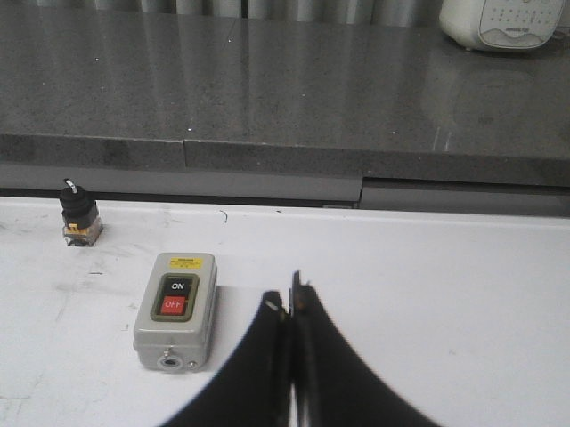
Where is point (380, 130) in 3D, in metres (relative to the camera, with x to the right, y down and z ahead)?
(0.127, -0.094, 0.567)

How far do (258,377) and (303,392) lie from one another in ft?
0.035

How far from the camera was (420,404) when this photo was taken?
362 millimetres

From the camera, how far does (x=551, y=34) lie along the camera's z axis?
2.685ft

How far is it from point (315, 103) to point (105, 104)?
0.941 ft

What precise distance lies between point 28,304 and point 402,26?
3.142ft

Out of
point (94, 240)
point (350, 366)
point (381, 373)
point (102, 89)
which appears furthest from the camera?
point (102, 89)

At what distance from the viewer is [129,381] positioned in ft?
1.202

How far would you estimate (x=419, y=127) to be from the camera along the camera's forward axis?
1.904ft

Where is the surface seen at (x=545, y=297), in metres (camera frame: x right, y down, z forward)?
(0.278, 0.100, 0.468)

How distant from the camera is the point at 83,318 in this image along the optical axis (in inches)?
16.38

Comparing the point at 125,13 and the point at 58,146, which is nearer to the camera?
the point at 58,146

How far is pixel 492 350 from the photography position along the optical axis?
0.409 meters

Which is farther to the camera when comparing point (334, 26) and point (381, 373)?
point (334, 26)

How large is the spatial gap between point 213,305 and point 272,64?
492mm

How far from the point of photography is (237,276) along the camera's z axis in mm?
473

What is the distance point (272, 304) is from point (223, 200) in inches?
19.56

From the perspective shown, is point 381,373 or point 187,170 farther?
point 187,170

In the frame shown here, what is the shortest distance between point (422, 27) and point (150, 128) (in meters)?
0.770

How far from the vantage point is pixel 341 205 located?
59.0cm

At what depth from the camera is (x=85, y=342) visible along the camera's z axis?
15.51 inches

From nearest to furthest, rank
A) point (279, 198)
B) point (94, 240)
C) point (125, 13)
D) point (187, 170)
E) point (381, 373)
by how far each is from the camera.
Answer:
point (381, 373)
point (94, 240)
point (187, 170)
point (279, 198)
point (125, 13)

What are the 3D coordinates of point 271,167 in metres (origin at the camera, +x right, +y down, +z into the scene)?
(-0.014, -0.044, 0.537)
